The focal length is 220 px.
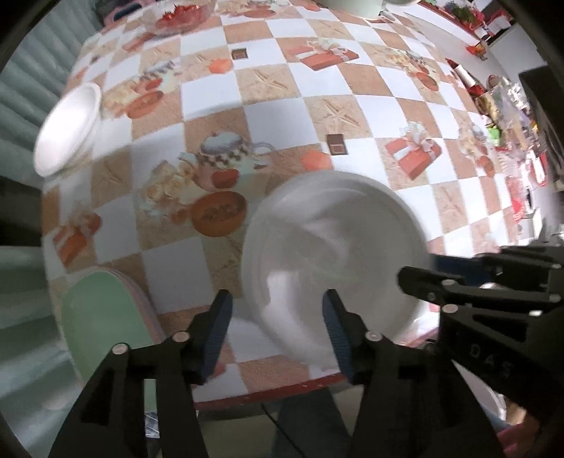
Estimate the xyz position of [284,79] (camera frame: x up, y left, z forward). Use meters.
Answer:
(0.187, -0.009, 0.202)

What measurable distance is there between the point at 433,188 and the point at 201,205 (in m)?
0.26

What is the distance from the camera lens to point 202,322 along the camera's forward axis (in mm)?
85

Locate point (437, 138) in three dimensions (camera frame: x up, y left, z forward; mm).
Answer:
(141, -222, 214)

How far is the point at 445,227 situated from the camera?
208 mm

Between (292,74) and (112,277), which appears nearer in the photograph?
(112,277)

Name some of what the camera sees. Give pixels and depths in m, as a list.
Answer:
- table [317,116]: 0.202 m

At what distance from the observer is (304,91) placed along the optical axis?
20.3cm

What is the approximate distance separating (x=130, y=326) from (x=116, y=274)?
2.43 inches

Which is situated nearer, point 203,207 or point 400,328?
point 400,328

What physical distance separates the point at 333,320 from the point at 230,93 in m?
0.24

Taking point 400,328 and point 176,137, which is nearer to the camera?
point 400,328

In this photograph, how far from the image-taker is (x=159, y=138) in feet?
0.62

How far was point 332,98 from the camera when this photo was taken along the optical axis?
0.20 metres

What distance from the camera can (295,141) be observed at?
20.0cm

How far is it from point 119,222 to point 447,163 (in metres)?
0.41

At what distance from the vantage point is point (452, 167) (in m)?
0.21

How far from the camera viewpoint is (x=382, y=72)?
0.21 metres
